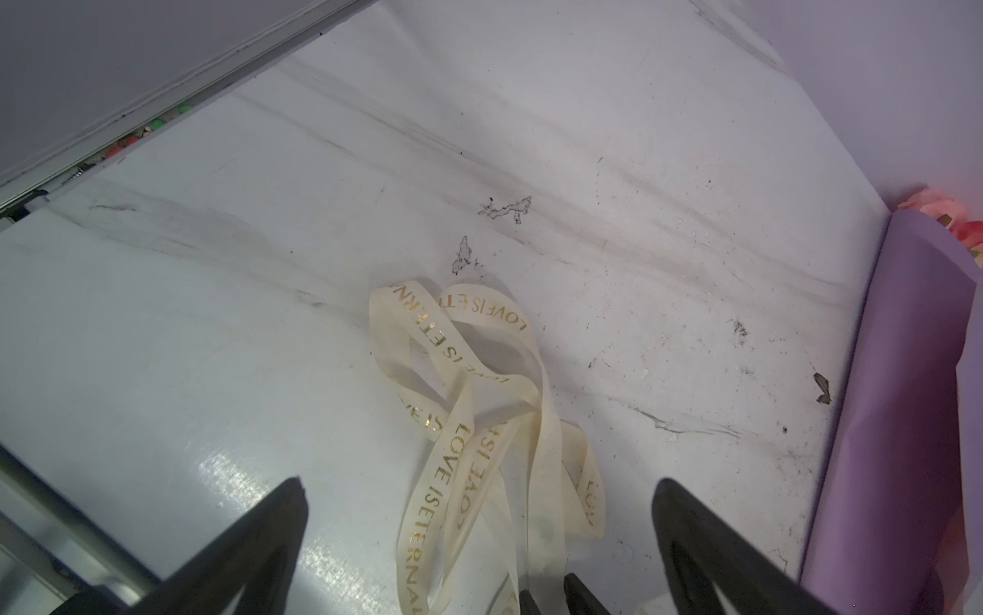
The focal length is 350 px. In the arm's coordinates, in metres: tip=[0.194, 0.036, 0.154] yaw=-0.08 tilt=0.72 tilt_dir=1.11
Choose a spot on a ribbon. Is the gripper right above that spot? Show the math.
Ribbon: pixel (455, 439)
Going straight down, the gripper lands at: (413, 429)
Offset right in the image ≈ 0.027 m
Offset up in the image ≈ -0.007 m
Image right, in the arm's axes = (cos(yaw), sin(yaw)) = (cos(-0.08), sin(-0.08)) = (0.997, -0.080)
Image up, in the arm's axes = (-sin(yaw), cos(yaw)) = (0.080, 0.997)
Move = offset right × image right + offset up × image up = 0.027 × (0.997, -0.080) + (-0.007) × (0.080, 0.997) = (0.026, -0.009) m
Target = tip + move = (0.194, 0.036) + (0.026, -0.009) = (0.220, 0.027) m
Length of the move = √(0.026² + (-0.009)²) = 0.028 m
Lined up (within 0.02 m)? 0.028 ≥ 0.02, so no
